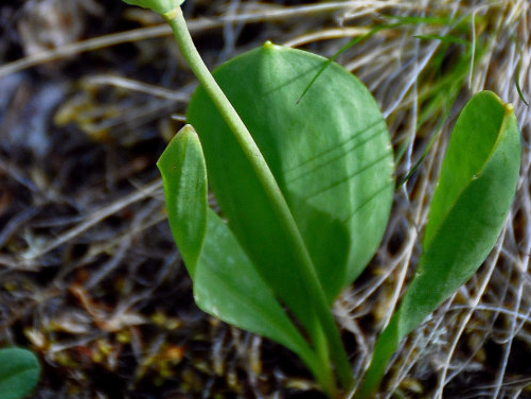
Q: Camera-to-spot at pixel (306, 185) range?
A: 271 mm.
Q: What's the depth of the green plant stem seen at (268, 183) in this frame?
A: 249 mm.
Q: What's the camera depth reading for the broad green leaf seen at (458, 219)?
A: 246 mm.
